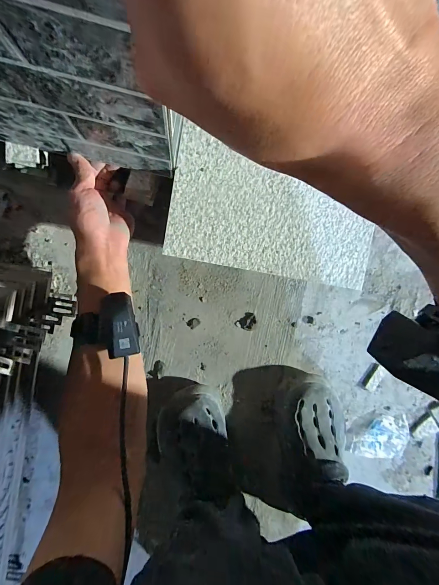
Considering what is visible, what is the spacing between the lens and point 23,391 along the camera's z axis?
40.5cm

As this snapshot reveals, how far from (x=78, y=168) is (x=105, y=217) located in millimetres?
72

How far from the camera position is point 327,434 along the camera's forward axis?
473mm

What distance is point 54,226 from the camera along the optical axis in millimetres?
451

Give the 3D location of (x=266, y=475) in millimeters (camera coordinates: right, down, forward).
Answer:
(80, 310, 468)

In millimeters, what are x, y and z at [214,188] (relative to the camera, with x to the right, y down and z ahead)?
(-7, -140, 370)

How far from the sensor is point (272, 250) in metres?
0.391

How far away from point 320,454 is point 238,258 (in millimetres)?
349

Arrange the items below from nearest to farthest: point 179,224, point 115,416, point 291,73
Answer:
point 291,73 → point 115,416 → point 179,224

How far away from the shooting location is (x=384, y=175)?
0.084 m

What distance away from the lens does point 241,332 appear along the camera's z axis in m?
0.495

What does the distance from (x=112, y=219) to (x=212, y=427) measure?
1.163 ft

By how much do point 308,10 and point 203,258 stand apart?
0.321m

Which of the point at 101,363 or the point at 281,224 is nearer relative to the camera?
the point at 101,363

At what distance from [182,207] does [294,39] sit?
318mm

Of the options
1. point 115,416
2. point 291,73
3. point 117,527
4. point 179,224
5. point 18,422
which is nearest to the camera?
point 291,73

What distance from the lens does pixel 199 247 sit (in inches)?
14.74

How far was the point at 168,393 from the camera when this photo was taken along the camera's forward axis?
0.485m

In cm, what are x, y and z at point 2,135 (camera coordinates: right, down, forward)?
(-26.8, -19.4, 34.1)

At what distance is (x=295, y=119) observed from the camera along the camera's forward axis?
0.076 metres

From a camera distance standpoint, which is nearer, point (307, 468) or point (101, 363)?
point (101, 363)

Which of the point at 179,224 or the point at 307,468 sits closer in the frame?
the point at 179,224

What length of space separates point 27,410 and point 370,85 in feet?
1.772
